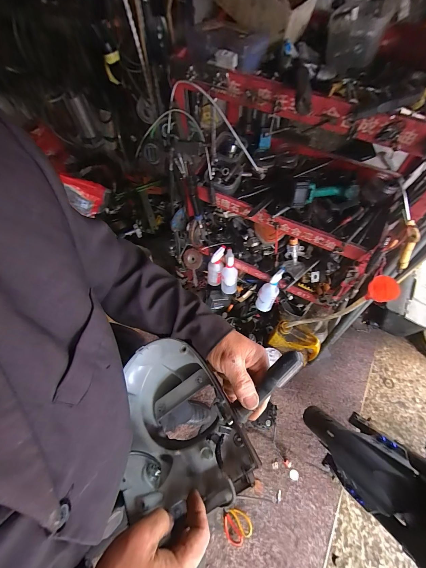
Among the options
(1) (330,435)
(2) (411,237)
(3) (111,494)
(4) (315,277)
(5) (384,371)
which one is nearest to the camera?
(3) (111,494)

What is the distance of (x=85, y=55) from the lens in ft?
3.481

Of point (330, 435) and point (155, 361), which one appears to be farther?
point (330, 435)

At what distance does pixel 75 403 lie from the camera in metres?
0.214

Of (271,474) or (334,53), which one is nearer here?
(334,53)

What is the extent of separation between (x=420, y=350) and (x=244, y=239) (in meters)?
1.165

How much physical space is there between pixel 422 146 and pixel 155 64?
0.661m

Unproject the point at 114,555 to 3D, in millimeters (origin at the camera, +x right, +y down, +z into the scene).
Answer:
(-88, 245, 225)

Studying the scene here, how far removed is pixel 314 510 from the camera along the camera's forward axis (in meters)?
1.023

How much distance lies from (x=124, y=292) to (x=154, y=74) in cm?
69.9

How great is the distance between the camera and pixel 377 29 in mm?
530

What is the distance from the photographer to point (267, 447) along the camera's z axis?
1128mm

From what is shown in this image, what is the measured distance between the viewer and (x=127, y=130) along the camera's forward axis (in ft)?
4.086

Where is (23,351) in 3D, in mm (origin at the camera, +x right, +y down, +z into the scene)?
(-125, 44, 168)

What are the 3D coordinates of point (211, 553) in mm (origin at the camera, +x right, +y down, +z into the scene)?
(-4, 1048, 962)

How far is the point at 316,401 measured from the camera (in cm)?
122.2

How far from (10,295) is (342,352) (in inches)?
58.92

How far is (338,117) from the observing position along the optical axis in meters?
0.518

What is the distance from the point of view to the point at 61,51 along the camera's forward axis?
3.566ft

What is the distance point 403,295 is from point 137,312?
1.432 metres

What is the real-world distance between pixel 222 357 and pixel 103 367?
12.7cm

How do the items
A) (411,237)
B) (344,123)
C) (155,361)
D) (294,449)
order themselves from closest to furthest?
1. (155,361)
2. (344,123)
3. (411,237)
4. (294,449)

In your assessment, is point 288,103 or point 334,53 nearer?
point 288,103
